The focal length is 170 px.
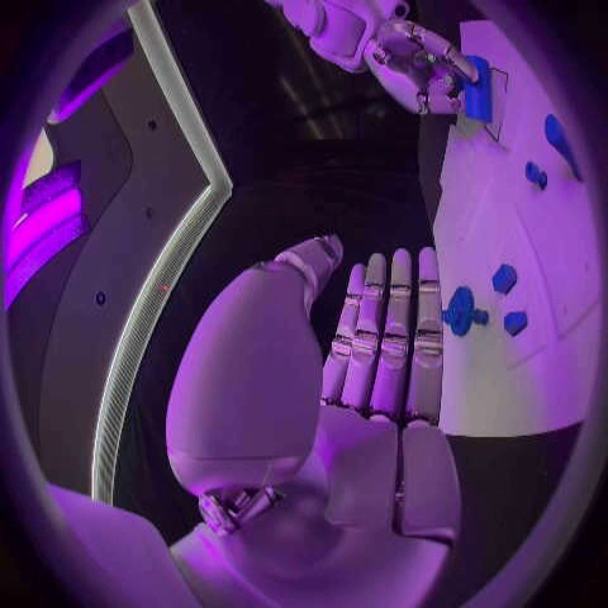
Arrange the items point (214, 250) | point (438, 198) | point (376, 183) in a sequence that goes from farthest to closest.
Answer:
1. point (214, 250)
2. point (376, 183)
3. point (438, 198)

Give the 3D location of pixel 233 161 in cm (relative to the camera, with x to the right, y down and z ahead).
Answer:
(-70.2, -109.3, 134.5)

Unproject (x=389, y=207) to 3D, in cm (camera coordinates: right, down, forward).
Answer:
(43.9, -40.1, 77.7)

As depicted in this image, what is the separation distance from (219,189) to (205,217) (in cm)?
26.2

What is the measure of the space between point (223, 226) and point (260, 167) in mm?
540

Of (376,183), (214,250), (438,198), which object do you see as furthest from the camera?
(214,250)

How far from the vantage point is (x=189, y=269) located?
118.0 centimetres

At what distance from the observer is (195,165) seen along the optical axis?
1142 millimetres

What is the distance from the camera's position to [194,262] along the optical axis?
1189 mm

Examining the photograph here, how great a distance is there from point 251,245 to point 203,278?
41.8 cm

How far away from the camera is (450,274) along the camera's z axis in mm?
242

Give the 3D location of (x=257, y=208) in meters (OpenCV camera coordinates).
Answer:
(-0.360, -0.559, 1.160)

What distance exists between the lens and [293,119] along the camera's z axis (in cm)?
94.3

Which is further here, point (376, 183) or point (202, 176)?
point (202, 176)

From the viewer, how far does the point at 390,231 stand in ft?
2.36

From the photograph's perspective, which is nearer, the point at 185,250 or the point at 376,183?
the point at 376,183

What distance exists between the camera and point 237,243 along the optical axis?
3.526 feet

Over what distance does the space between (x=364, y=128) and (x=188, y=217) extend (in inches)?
56.72

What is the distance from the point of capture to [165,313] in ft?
3.59

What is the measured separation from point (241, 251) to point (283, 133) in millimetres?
804

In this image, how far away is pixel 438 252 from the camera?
305mm

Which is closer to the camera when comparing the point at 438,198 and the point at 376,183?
the point at 438,198

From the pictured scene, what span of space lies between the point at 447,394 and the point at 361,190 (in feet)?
3.11
